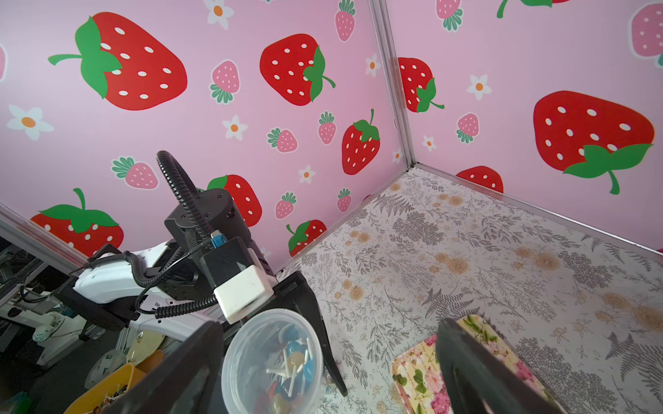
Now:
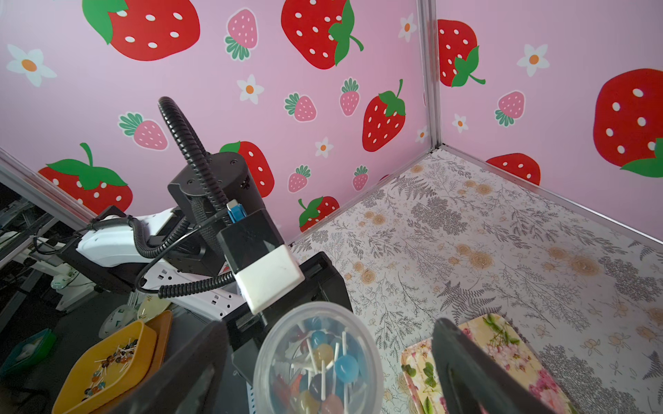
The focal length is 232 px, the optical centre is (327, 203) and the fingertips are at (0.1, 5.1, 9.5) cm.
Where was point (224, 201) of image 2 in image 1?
[209, 231]
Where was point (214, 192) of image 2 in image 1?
[201, 224]
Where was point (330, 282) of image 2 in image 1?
[303, 296]
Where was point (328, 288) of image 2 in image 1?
[301, 302]
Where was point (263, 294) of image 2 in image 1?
[235, 305]
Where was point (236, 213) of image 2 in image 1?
[217, 241]
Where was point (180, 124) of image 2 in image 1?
[171, 169]
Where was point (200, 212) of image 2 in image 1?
[192, 241]
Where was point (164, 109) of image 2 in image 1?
[160, 159]
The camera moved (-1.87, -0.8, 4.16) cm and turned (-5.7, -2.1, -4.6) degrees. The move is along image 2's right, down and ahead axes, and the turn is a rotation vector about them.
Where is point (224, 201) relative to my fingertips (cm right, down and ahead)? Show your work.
Same point in image 1: (209, 231)
Lens distortion: small
With the camera's turn undone = (209, 231) rotated by (5.7, 2.1, 4.6) degrees = (219, 199)
Parallax in x = 219 - 224 = -5 px, too small to triangulate
Estimated depth ~ 16.4 cm
Right of the camera = (x - centre x) * depth / focal length = (224 - 327) * 16.4 / 232 = -7.3 cm
Down from the camera = (y - centre y) * depth / focal length = (201 - 203) * 16.4 / 232 = -0.1 cm
From the fingertips = (right, down, depth) - fingertips = (-7.3, -0.1, 16.4) - (0.1, 5.1, 9.5) = (-7.4, -5.2, 6.9) cm
Is that point where the fingertips would close? no
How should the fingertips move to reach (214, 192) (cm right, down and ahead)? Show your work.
Same point in image 1: (201, 224)
Lens distortion: small
With the camera's turn undone = (201, 224) rotated by (5.7, 2.1, 4.6) degrees = (212, 191)
Parallax in x = 212 - 214 = -2 px, too small to triangulate
Estimated depth ~ 15.8 cm
Right of the camera = (x - centre x) * depth / focal length = (214 - 327) * 15.8 / 232 = -7.7 cm
Down from the camera = (y - centre y) * depth / focal length = (192 - 203) * 15.8 / 232 = -0.7 cm
From the fingertips = (right, down, depth) - fingertips = (-7.7, -0.7, 15.8) - (0.1, 5.1, 9.5) = (-7.8, -5.8, 6.3) cm
Is that point where the fingertips would close? no
